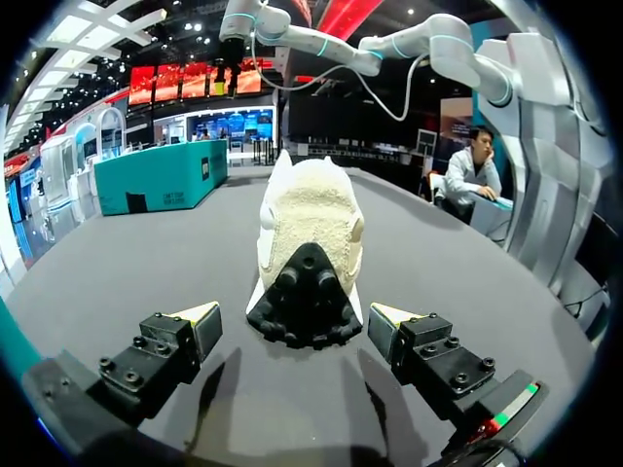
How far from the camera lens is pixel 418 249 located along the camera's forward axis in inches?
10.55

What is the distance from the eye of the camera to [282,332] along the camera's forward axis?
131 millimetres

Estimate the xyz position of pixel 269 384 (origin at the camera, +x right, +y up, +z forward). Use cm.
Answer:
(-2.3, -9.7, 10.4)

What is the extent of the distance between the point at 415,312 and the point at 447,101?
5.103 meters

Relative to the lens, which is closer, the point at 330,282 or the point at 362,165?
the point at 330,282

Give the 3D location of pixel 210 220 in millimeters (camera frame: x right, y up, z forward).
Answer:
(-167, 22, 337)

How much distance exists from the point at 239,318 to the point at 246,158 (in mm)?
5986

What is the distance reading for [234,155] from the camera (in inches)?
209.94

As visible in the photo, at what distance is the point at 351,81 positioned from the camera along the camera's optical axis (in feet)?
7.294

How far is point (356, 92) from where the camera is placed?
2.335 metres

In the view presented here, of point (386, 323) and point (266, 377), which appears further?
point (266, 377)

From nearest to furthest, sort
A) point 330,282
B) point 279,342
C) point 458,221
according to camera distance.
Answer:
point 330,282 → point 279,342 → point 458,221

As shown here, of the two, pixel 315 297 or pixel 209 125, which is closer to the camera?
pixel 315 297

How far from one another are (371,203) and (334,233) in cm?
37.9

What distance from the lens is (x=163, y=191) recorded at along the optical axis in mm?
355

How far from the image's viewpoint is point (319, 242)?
107 mm

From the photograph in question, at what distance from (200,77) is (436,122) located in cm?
583.1

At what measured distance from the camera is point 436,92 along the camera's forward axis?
2.930 metres

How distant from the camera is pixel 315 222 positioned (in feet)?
0.357

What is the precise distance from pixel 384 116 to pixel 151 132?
5.643 m

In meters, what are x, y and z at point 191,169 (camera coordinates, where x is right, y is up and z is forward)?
(-0.233, 0.129, 0.361)

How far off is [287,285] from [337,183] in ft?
0.198

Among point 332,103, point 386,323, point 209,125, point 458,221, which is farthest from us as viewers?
point 209,125
